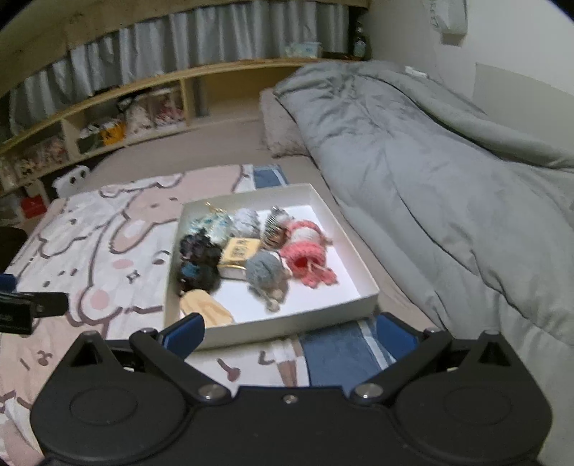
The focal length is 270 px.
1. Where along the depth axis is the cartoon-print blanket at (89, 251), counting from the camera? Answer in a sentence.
The picture puts the cartoon-print blanket at (89, 251) at a depth of 464 mm.
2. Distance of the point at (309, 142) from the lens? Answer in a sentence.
In camera coordinates, the point at (309, 142) has a depth of 749 mm.
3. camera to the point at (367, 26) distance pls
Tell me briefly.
The point at (367, 26) sits 1074 mm from the camera.
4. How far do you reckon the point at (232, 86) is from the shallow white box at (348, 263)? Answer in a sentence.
The real-world distance between the point at (232, 86) and the shallow white box at (348, 263) is approximately 1308 mm.
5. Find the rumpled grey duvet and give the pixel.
(430, 161)
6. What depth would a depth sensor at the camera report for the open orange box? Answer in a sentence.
I can't answer that: there isn't an open orange box in the photo.
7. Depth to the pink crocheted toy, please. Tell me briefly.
The pink crocheted toy sits 381 mm from the camera.
